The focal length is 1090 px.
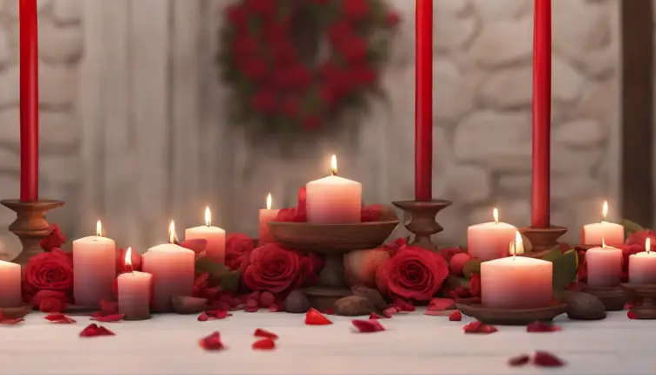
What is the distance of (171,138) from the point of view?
12.5 ft

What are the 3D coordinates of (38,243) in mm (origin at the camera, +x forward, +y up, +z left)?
(1646, -86, 441)

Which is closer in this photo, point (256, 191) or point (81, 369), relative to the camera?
point (81, 369)

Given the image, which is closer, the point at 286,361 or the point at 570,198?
the point at 286,361

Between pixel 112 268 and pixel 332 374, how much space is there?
56 cm

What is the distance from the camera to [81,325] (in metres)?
1.42

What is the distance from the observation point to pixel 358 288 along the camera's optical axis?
61.4 inches

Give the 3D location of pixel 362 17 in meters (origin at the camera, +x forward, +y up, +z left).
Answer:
(3.73, 0.58, -0.12)

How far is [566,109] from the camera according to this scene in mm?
3851

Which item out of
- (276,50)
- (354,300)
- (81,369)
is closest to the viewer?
(81,369)

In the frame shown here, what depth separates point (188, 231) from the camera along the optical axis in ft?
5.67

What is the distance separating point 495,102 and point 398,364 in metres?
2.77

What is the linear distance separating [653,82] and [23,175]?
2.75m

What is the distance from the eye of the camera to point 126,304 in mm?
1478

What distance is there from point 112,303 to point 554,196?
258cm

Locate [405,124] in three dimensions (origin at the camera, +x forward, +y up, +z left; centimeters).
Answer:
(384, 22, -27)

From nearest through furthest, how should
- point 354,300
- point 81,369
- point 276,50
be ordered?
point 81,369 → point 354,300 → point 276,50

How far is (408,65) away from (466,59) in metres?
0.20

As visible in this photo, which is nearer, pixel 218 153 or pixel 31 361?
pixel 31 361

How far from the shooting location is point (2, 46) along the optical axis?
148 inches

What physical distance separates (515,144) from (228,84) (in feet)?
3.36

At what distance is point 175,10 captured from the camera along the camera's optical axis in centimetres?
379

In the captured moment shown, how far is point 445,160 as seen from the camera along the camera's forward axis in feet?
12.6
